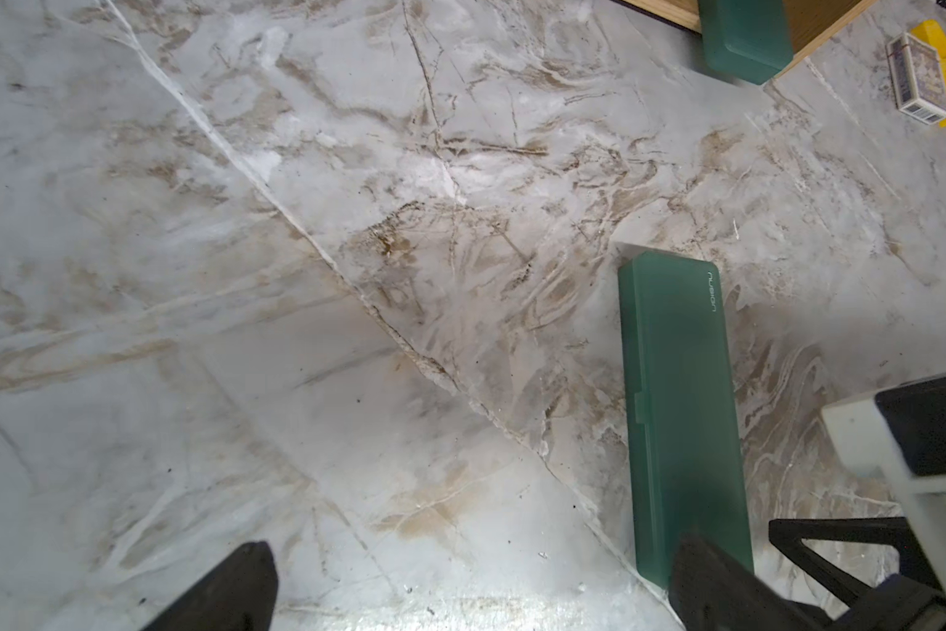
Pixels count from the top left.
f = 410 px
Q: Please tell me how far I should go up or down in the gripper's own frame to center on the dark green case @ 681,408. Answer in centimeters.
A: 7.1 cm down
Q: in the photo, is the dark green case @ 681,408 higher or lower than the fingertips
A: Higher
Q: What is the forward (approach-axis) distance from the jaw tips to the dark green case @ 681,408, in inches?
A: Approx. 5.7 in
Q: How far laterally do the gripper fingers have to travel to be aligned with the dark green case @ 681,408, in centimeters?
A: 12.8 cm to the right
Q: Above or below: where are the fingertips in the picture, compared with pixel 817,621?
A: Above
